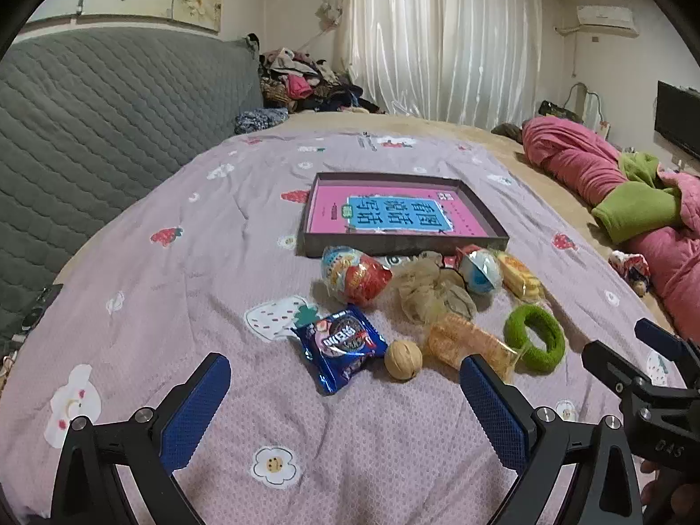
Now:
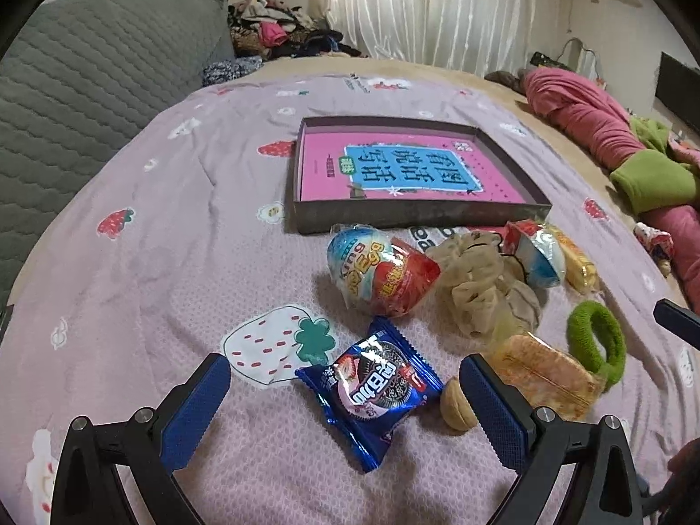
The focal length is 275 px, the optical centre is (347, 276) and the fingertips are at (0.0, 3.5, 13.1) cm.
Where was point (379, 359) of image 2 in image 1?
[344, 325]
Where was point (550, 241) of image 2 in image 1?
[487, 258]
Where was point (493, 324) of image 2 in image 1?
[428, 310]
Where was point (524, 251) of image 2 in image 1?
[464, 266]
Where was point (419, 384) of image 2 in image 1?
[370, 343]
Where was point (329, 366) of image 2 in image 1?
[311, 323]
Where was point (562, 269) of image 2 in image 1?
[496, 279]
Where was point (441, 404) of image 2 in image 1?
[385, 359]
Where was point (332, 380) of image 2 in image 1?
[312, 331]
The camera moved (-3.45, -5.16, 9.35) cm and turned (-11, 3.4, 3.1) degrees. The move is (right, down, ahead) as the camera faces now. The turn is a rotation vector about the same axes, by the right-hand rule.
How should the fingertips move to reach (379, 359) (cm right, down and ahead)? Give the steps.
In image 1: (344, 325)
Lens distortion: small
With the camera's turn undone = (344, 325) rotated by (11, -3.4, -3.1) degrees = (329, 272)
Shift in y = 272 - 359 = -87 px
Pixels from centre = 272 - 276 = -4 px
Depth = (focal length * move down - pixels from centre * move ahead) / shift = (275 * (-5.16) - (-4) * 9.35) / (-87) = (-1419 - (-37.4)) / (-87) = -1381.6 / (-87) = 15.9 cm
Right of the camera: about 1.9 cm
Down from the camera: about 5.0 cm
From the fingertips = (right, down, depth) - fingertips = (1.9, 5.0, 15.9) - (0.0, 3.5, 13.1) = (1.9, 1.5, 2.8) cm
Between the fingers? no
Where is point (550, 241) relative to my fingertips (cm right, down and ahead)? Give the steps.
In image 1: (487, 258)
Lens distortion: too large to triangulate
Depth: about 18.2 cm
Right of the camera: about 17.0 cm
Down from the camera: about -2.9 cm
From the fingertips = (right, down, depth) - fingertips = (17.0, -2.9, 18.2) - (0.0, 3.5, 13.1) = (17.0, -6.4, 5.1) cm
Between the fingers? no
